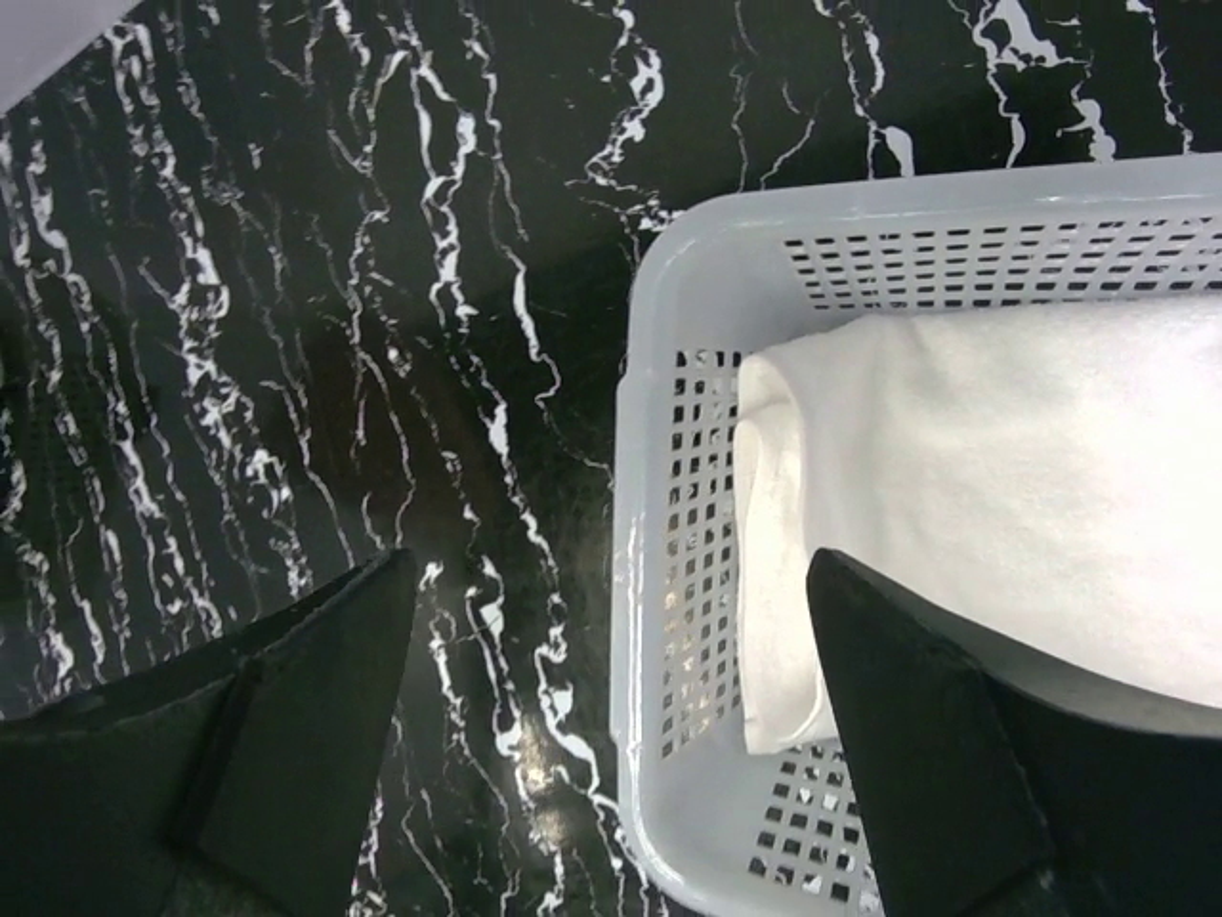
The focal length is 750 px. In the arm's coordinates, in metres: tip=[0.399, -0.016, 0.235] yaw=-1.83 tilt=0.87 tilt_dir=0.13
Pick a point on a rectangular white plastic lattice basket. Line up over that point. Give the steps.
Rectangular white plastic lattice basket: at (736, 831)
Spot straight below the gripper: (785, 480)
Gap right in the picture ≈ -0.014 m
Gap up in the picture ≈ -0.142 m
Picture right, in the arm's axes = (cos(yaw), sin(yaw)) = (cos(-1.83), sin(-1.83)) = (-0.256, -0.967)
Picture up, in the arm's axes = (-sin(yaw), cos(yaw)) = (0.967, -0.256)
Move = gap right · picture right + gap up · picture up = -0.014 · (-0.256, -0.967) + (-0.142) · (0.967, -0.256) = (-0.134, 0.050) m
Goal = tip + move = (0.399, -0.016) + (-0.134, 0.050) = (0.265, 0.034) m
Length of the move = √((-0.134)² + 0.050²) = 0.143 m
Lined up to begin with (within 0.02 m)? 0.143 ≥ 0.02, so no
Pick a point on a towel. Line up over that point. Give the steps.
Towel: at (1016, 463)
Spot straight below the gripper: (785, 480)
Gap right in the picture ≈ 0.086 m
Gap up in the picture ≈ 0.006 m
Picture right, in the arm's axes = (cos(yaw), sin(yaw)) = (cos(-1.83), sin(-1.83)) = (-0.256, -0.967)
Picture up, in the arm's axes = (-sin(yaw), cos(yaw)) = (0.967, -0.256)
Move = gap right · picture right + gap up · picture up = 0.086 · (-0.256, -0.967) + 0.006 · (0.967, -0.256) = (-0.016, -0.085) m
Goal = tip + move = (0.399, -0.016) + (-0.016, -0.085) = (0.383, -0.101) m
Length of the move = √((-0.016)² + (-0.085)²) = 0.086 m
Lined up to begin with (within 0.02 m)? 0.086 ≥ 0.02, so no
